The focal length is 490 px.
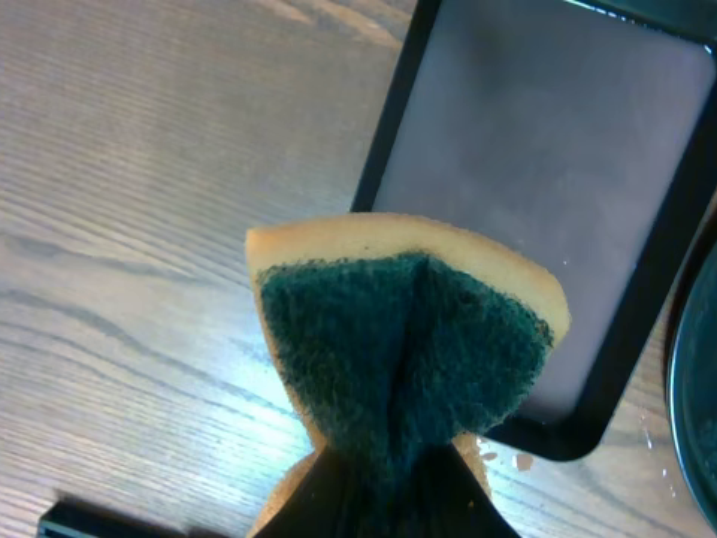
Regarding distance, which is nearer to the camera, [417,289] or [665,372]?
[417,289]

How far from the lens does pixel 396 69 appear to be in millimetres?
282

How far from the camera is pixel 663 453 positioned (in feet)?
1.036

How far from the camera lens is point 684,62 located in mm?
274

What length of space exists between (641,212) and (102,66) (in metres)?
0.360

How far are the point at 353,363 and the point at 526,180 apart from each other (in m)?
0.257

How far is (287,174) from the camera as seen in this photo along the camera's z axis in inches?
12.65

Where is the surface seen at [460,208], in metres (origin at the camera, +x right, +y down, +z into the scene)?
(0.066, -0.039, 0.306)

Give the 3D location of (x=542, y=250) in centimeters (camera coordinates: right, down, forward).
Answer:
(11.8, -1.2, 30.3)

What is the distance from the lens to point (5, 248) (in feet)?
1.174

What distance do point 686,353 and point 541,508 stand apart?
5.77 inches

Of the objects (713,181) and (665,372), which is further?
(665,372)

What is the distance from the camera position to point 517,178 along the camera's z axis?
0.979 ft

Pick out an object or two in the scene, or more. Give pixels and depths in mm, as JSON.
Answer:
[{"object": "rectangular brown tray", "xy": [537, 178], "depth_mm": 297}, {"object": "counter", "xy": [87, 224], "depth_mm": 346}, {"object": "sponge", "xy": [402, 351], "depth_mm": 76}]

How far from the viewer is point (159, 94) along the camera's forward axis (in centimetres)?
32.5

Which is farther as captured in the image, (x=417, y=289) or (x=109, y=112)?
(x=109, y=112)

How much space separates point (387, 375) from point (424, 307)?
0.012m

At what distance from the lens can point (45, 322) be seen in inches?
14.30
